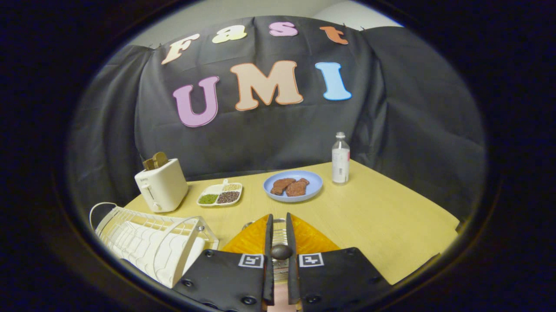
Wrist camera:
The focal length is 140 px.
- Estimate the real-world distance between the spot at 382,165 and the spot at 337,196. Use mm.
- ~626 mm
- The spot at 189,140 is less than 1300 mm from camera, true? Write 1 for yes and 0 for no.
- 1
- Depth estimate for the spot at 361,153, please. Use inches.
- ~28.6 in
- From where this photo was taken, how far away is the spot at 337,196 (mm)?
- ~380 mm
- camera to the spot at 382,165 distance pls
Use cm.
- ~75.3 cm
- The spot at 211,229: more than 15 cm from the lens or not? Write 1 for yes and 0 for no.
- 1
